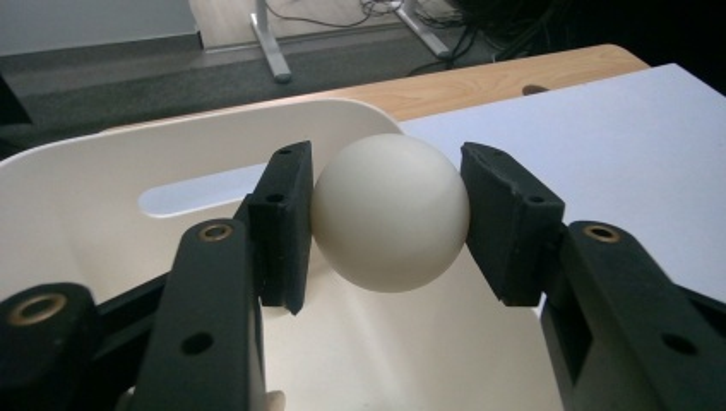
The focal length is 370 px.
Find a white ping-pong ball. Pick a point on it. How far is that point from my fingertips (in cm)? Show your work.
Where the fingertips would meet: pixel (378, 189), depth: about 10.8 cm
White ping-pong ball: pixel (389, 208), depth: about 9.8 cm
Forward = object depth - fingertip depth = 9.8 - 10.8 = -1.0 cm
Right of the fingertips: about 0.2 cm
Down from the fingertips: about 0.5 cm
Distance = sqrt(forward^2 + right^2 + down^2) = sqrt((-1.0)^2 + 0.2^2 + 0.5^2) = 1.1 cm
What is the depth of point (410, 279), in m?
0.101
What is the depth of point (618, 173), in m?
0.404
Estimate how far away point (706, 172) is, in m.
0.425
